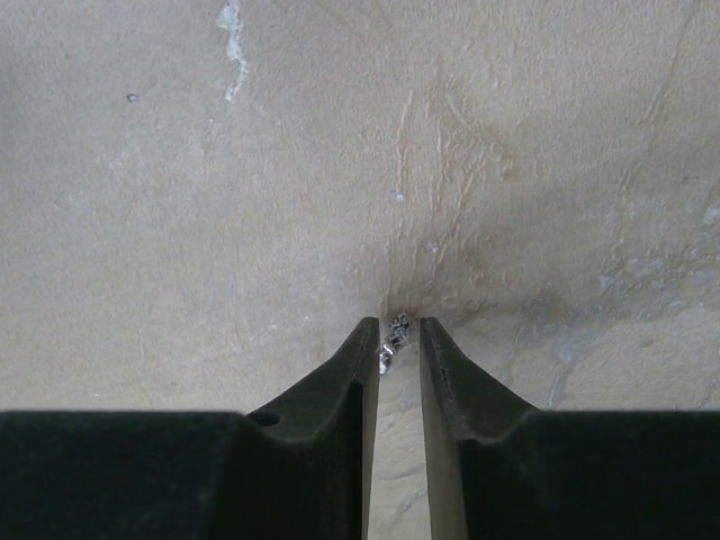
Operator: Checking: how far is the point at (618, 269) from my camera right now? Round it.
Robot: ~6 inches.
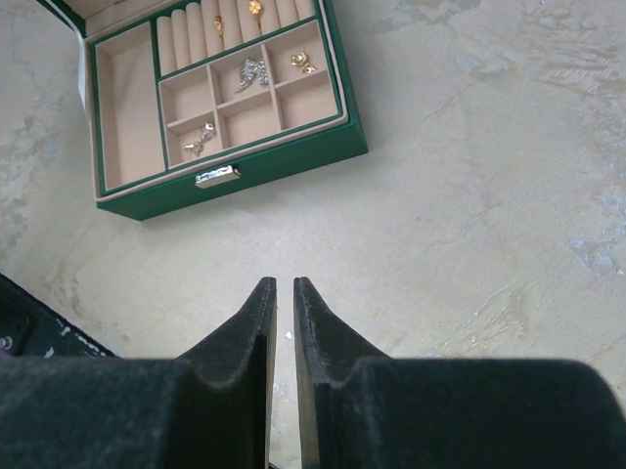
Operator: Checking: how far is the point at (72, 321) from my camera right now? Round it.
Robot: ~16 inches.
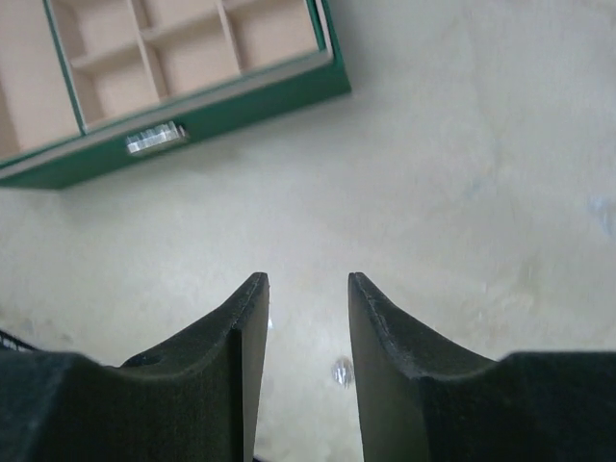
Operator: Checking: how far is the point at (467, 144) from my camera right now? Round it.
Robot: ~10 inches.
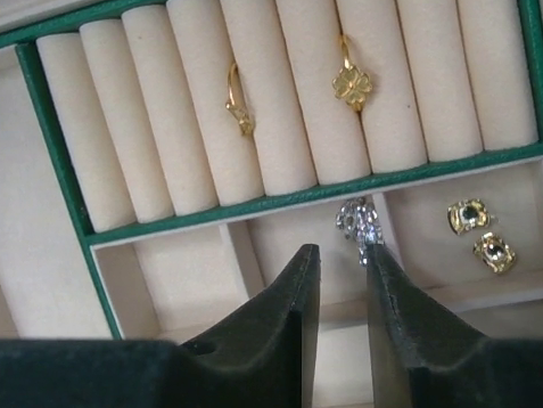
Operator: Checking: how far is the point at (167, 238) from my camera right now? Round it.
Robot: ~7 inches.
